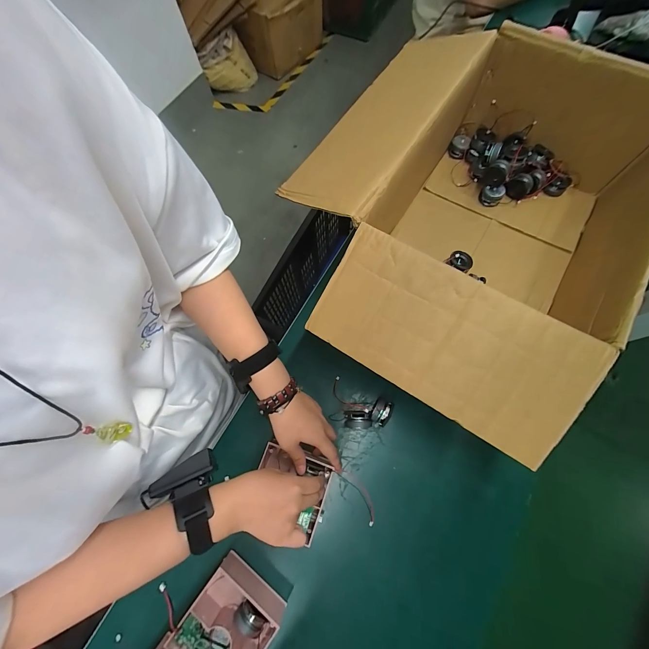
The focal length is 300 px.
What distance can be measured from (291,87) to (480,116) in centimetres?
157.7

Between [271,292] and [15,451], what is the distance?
2.633 ft

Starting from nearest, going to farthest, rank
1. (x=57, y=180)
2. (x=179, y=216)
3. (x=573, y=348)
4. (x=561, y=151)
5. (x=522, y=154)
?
(x=57, y=180), (x=179, y=216), (x=573, y=348), (x=522, y=154), (x=561, y=151)

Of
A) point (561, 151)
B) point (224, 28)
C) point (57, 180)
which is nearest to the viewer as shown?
point (57, 180)

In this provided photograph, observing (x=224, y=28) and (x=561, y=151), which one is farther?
(x=224, y=28)

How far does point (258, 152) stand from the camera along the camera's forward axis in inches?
68.06

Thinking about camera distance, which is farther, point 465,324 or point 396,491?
point 396,491

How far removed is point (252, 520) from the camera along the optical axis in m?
0.323

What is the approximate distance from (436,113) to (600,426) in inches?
20.43

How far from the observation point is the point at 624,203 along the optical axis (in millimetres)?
457

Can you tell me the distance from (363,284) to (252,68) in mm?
2051

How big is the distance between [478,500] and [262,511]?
310mm

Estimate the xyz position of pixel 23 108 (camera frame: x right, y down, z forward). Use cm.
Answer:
(-13.6, -9.8, 13.5)

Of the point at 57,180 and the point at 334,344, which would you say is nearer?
the point at 57,180

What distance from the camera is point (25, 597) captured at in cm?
23.9

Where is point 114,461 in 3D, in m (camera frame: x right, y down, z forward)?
(-0.173, 0.113, 0.246)

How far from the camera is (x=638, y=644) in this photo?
44.5cm

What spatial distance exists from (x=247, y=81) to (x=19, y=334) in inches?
83.80

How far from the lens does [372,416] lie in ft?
1.457

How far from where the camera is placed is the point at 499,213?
0.552 meters

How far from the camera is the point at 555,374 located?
0.296 m

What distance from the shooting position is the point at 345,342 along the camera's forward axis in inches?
14.28

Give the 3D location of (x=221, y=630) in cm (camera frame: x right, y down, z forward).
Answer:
(-12.4, 36.9, 35.9)
